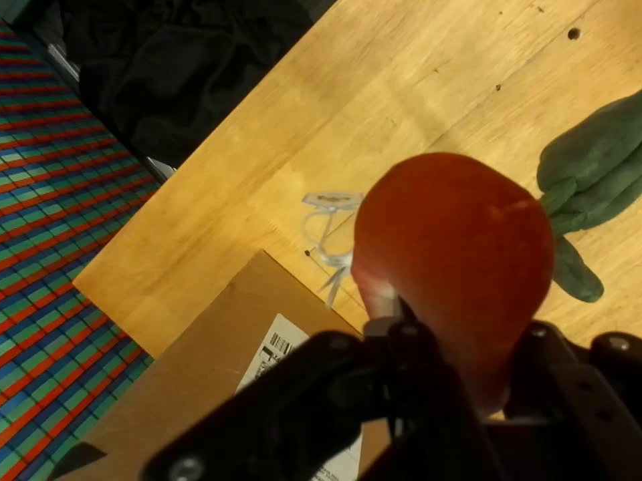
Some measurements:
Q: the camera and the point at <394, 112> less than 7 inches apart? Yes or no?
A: No.
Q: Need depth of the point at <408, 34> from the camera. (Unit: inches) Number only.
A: 15.9
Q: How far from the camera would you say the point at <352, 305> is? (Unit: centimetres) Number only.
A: 49.0
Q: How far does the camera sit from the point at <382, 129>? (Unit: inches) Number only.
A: 17.1
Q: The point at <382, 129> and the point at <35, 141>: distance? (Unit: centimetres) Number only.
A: 82.5
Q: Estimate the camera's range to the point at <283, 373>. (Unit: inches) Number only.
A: 4.3
